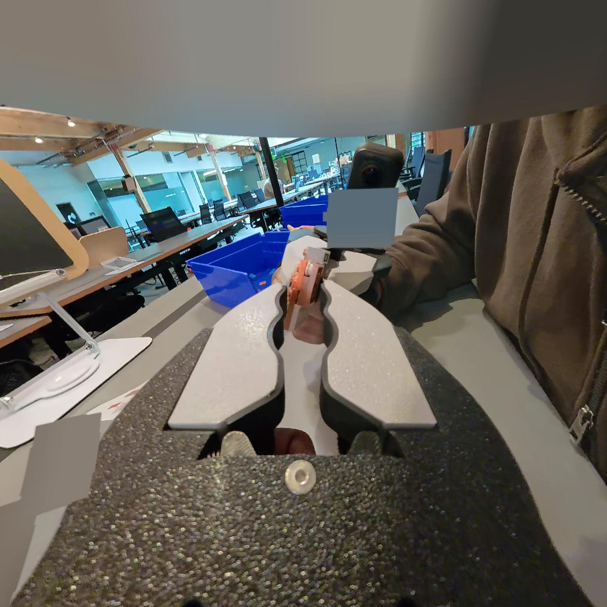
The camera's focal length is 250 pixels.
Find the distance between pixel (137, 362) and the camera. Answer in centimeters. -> 43.3 cm from the camera.
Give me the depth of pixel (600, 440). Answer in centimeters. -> 15.4 cm.
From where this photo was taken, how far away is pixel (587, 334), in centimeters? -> 15.4 cm or so.
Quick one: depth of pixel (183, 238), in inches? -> The camera is 102.3 in from pixel (183, 238).
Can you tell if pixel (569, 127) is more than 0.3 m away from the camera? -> nope
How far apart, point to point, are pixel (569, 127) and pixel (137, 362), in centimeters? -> It comes to 55.8 cm.
